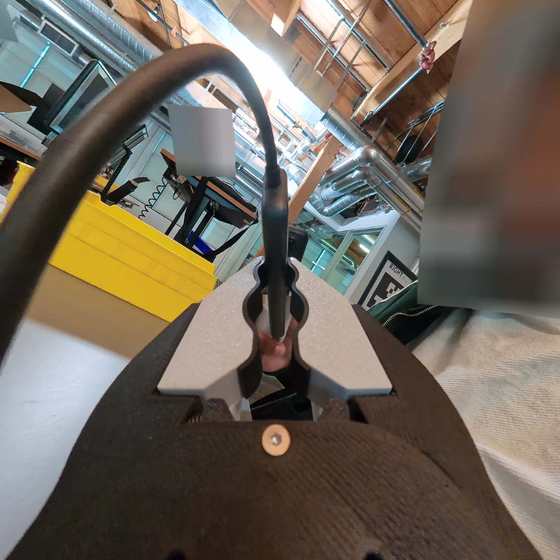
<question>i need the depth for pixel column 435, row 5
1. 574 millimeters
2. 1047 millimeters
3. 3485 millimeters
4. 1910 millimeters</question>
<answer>4.</answer>
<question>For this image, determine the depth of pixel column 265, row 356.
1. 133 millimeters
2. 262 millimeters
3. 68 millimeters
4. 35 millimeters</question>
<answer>2.</answer>
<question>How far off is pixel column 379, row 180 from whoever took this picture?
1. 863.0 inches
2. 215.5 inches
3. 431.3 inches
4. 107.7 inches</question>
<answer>4.</answer>
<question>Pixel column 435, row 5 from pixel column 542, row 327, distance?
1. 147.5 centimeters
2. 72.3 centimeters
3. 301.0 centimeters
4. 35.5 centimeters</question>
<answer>3.</answer>
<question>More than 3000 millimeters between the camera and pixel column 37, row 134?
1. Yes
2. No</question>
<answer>1.</answer>
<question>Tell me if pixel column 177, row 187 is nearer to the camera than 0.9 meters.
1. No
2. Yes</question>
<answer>1.</answer>
